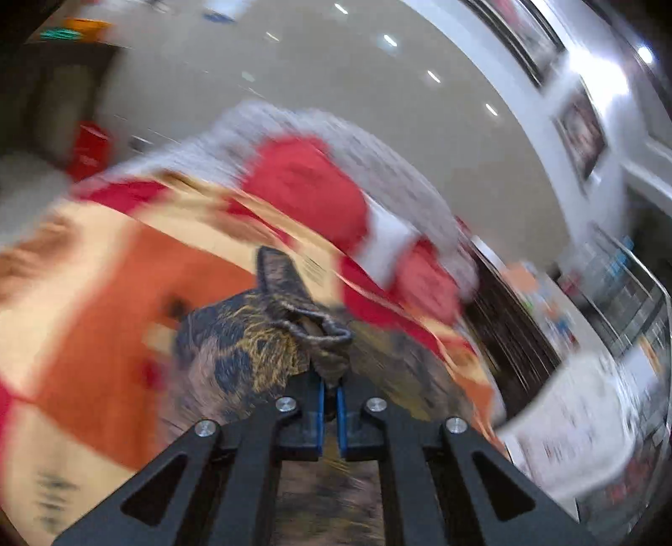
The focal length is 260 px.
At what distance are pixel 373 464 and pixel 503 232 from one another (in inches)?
66.29

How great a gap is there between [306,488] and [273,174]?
2.358 ft

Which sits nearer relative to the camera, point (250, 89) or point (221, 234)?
point (221, 234)

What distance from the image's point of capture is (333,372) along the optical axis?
9.5cm

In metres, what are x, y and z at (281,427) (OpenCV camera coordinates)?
(-0.017, 0.049, 0.069)

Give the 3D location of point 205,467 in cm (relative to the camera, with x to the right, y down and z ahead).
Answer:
(-3.4, 5.1, 4.7)

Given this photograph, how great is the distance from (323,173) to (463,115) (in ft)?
2.823

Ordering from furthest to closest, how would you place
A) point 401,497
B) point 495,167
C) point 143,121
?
point 495,167 > point 143,121 > point 401,497

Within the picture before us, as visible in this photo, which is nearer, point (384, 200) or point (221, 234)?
point (221, 234)

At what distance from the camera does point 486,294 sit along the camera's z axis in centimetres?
127.5

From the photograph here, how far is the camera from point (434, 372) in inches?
16.52

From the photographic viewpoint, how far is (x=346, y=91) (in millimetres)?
905

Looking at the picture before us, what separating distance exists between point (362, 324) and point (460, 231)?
3.209ft

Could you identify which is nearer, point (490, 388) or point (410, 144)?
point (490, 388)

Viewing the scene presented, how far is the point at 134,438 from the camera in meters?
0.119

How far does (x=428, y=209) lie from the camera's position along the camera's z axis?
39.48 inches

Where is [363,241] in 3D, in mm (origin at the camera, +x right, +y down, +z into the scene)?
(82, -94, 767)

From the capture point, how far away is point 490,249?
151.3 cm

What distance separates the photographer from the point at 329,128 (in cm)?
81.9

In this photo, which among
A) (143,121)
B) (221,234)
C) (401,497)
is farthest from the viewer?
(143,121)

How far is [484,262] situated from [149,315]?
5.189ft

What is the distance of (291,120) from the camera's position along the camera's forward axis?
792mm

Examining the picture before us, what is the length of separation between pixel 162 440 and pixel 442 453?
0.199 metres
